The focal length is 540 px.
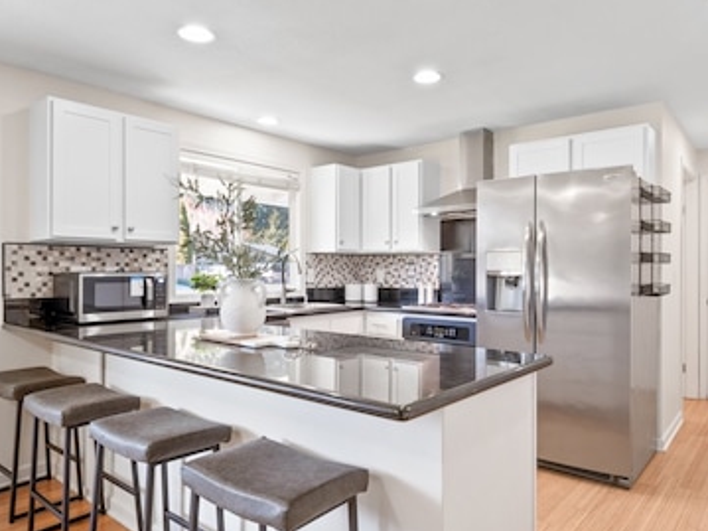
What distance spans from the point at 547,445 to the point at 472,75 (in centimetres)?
231

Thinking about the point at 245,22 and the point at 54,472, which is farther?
the point at 54,472

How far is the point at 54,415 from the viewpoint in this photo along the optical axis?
2225 millimetres

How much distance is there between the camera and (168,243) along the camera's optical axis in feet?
11.9

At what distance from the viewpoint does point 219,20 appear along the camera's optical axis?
2.56 m

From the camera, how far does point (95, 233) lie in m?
3.22

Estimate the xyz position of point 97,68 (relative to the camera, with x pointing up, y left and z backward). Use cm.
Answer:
(114, 149, -317)

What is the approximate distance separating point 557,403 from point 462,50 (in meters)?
2.14

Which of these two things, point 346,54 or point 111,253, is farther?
point 111,253

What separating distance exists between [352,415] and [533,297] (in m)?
2.04

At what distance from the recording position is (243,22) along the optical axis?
8.47ft

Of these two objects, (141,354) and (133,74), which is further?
(133,74)

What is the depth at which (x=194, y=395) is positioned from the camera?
218cm

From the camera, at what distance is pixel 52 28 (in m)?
2.65

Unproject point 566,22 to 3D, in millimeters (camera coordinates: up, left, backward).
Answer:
(1131, -994, -2519)

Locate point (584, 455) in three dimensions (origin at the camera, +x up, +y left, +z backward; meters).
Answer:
(-1.13, -1.37, -3.19)

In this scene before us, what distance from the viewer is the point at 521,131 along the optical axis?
4.33m

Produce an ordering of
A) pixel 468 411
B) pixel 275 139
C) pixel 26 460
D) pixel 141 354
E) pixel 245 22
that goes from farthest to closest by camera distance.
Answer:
1. pixel 275 139
2. pixel 26 460
3. pixel 245 22
4. pixel 141 354
5. pixel 468 411

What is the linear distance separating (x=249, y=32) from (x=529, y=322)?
230 cm

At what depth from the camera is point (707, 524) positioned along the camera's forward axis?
8.57ft

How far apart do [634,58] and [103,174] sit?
3079 mm

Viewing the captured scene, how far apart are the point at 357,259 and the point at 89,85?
9.46 ft

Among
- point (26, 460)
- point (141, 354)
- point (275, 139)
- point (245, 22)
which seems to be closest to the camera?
point (141, 354)
